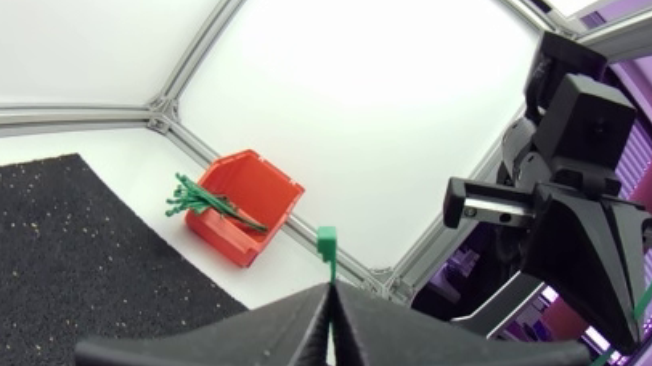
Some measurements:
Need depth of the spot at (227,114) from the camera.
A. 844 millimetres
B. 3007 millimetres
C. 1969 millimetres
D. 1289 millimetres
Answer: A. 844 millimetres
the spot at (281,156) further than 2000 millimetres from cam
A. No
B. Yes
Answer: A. No
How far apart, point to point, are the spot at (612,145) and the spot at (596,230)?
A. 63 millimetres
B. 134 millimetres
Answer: A. 63 millimetres
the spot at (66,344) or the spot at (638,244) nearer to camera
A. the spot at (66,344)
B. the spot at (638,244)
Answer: B. the spot at (638,244)
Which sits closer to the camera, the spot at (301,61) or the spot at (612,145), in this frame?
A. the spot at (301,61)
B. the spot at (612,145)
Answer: B. the spot at (612,145)
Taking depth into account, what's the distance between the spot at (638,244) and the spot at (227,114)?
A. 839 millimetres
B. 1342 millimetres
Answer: A. 839 millimetres
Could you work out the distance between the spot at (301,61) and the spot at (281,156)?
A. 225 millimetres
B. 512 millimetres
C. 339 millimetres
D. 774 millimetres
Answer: A. 225 millimetres
